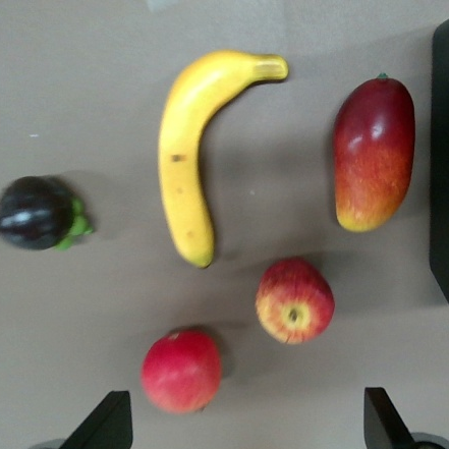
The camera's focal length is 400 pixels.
> In the camera's view, should the gripper head right or left to get from the banana to the dark purple fruit at x=35, y=213? Format: JSON
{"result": "left"}
> Is the apple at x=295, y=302 lost if only the right half of the frame is kept? Format: JSON
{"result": "no"}
> To make the dark purple fruit at x=35, y=213 bump the round red crowned fruit at x=182, y=366 by a sideways shove, should the shove go rightward or leftward, as the camera sees it? Format: JSON
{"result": "rightward"}
> If the image were rotated 180 degrees, which side of the apple would the round red crowned fruit at x=182, y=366 be on, right or left? Format: JSON
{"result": "right"}
> If you convert top-origin pixel y to y-up coordinates using y' = height - y, which has the smaller y', the banana or the round red crowned fruit at x=182, y=366? Format: JSON
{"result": "the round red crowned fruit"}
